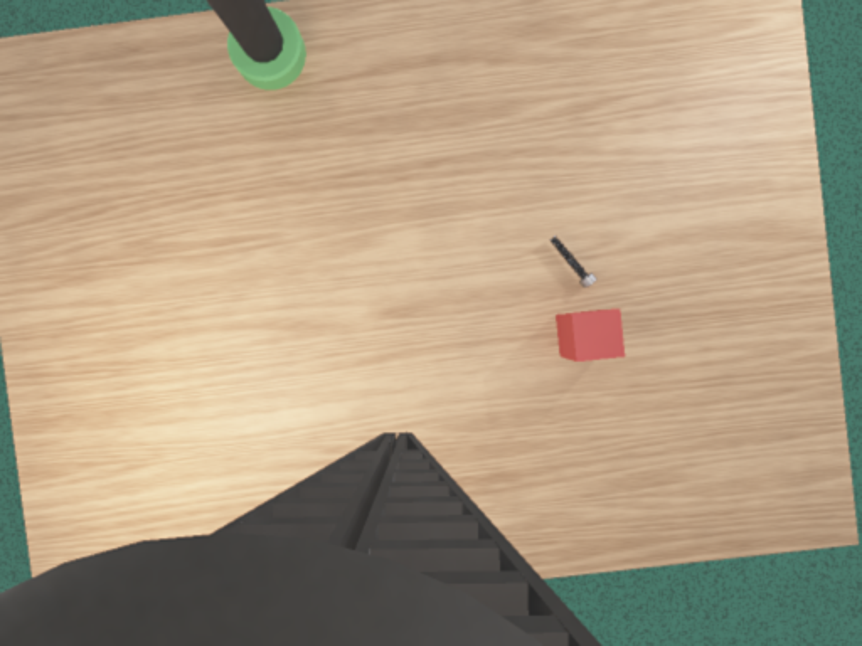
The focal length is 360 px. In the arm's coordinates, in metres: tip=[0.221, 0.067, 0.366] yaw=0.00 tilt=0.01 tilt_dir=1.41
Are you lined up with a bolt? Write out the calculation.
Bolt: at (573, 263)
Where the gripper would land: (423, 358)
Offset right in the image ~ 0.185 m
Offset up in the image ~ 0.115 m
Image right, in the arm's axes = (cos(yaw), sin(yaw)) = (cos(0.00), sin(0.00)) = (1.000, 0.000)
Image up, in the arm's axes = (-sin(yaw), cos(yaw)) = (0.000, 1.000)
Move = offset right * image right + offset up * image up = 0.185 * (1.000, 0.000) + 0.115 * (0.000, 1.000) = (0.185, 0.115) m
Goal = tip + move = (0.221, 0.067) + (0.185, 0.115) = (0.406, 0.182) m
Length of the move = sqrt(0.185**2 + 0.115**2) = 0.218 m
Lined up (within 0.02 m)? 0.218 >= 0.02, so no
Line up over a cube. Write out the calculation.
Cube: at (590, 335)
Where the gripper would land: (423, 358)
Offset right in the image ~ 0.187 m
Offset up in the image ~ 0.028 m
Image right, in the arm's axes = (cos(yaw), sin(yaw)) = (cos(0.00), sin(0.00)) = (1.000, 0.000)
Image up, in the arm's axes = (-sin(yaw), cos(yaw)) = (0.000, 1.000)
Move = offset right * image right + offset up * image up = 0.187 * (1.000, 0.000) + 0.028 * (0.000, 1.000) = (0.187, 0.028) m
Goal = tip + move = (0.221, 0.067) + (0.187, 0.028) = (0.408, 0.095) m
Length of the move = sqrt(0.187**2 + 0.028**2) = 0.189 m
Lined up before moving (within 0.02 m)? 0.189 >= 0.02, so no
